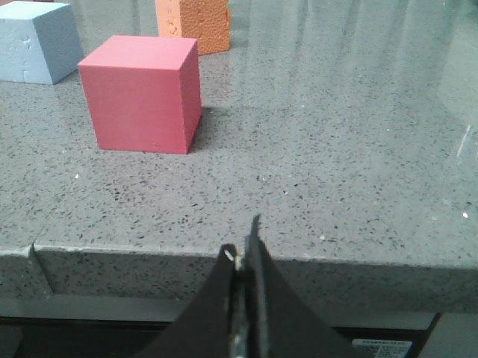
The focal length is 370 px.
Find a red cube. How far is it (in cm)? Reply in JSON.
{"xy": [140, 80], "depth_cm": 22.2}
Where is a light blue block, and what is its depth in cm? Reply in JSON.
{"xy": [40, 46], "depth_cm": 32.4}
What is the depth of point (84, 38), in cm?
46.3
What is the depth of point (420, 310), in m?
0.19
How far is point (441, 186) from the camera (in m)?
0.22
